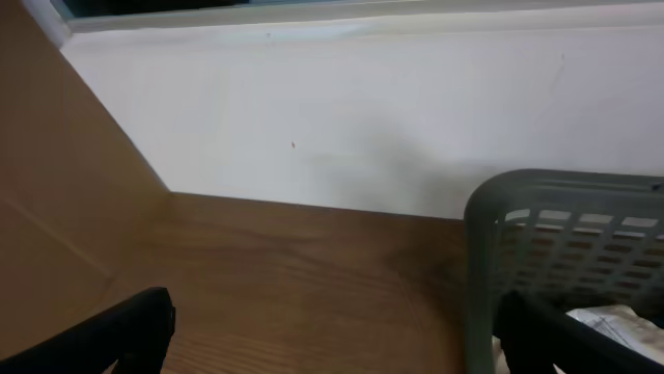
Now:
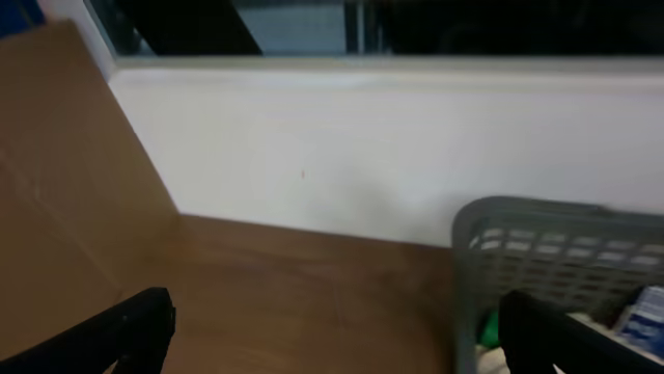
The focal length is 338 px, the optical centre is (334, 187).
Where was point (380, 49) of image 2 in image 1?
out of view
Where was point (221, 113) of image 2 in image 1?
[194, 80]
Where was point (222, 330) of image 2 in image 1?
[216, 320]
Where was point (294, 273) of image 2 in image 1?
[292, 255]
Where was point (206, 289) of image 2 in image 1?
[200, 274]
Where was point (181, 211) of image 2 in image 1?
[171, 190]
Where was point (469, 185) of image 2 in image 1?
[488, 152]
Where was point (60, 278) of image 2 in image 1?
[37, 273]
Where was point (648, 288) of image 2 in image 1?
out of view
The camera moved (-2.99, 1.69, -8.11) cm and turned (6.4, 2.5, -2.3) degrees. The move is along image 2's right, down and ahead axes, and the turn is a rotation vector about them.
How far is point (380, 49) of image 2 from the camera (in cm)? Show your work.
In image 1: out of view, so can't triangulate
Depth ≈ 55.0 cm
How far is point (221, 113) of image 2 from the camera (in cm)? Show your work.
In image 1: (194, 80)
Lens distortion: small
With the camera's turn undone = (194, 80) rotated by (-6.4, -2.5, 2.3) degrees = (184, 113)
Parallax in x = 184 − 221 = -37 px
Pixels from centre = 184 − 334 = -150 px
Depth = (focal length × move right − pixels from centre × move ahead) ÷ parallax = (338 × (-2.99) − (-150) × (-8.11)) ÷ (-37) = (-1010.62 − 1216.5) ÷ (-37) = -2227.12 ÷ (-37) = 60.2 cm
